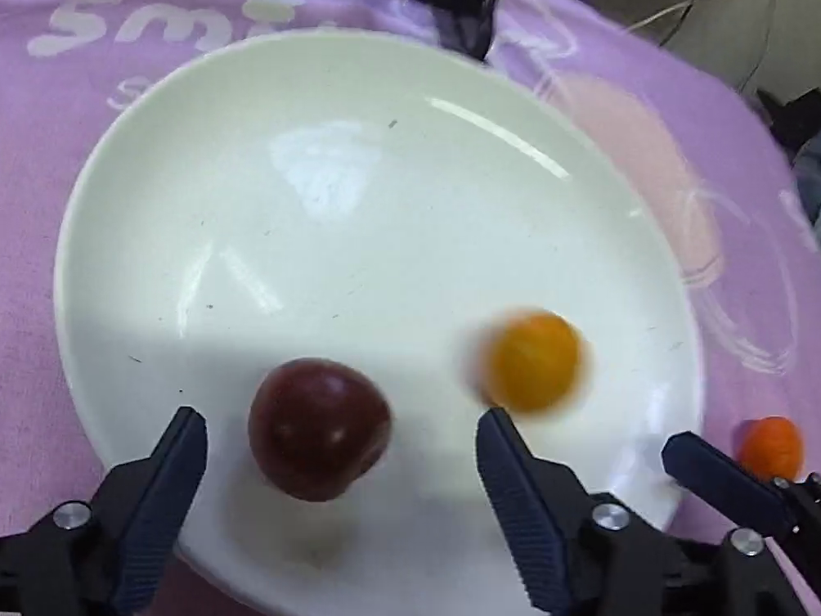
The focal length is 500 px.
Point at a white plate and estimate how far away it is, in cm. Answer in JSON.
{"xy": [358, 201], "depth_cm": 20.7}
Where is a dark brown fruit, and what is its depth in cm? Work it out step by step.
Position in the image: (317, 419)
Edges: (266, 377), (363, 474)
Size in the image = sqrt((363 - 266)^2 + (474 - 377)^2) = 137 px
Actual size: about 3.6 cm
Depth = focal length * actual size / size in the image = 500 * 3.6 / 137 = 13.1 cm
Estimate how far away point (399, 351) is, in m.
0.178
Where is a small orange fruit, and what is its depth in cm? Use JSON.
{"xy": [536, 352], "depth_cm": 15.5}
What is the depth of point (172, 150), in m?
0.180
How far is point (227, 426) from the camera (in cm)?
15.0
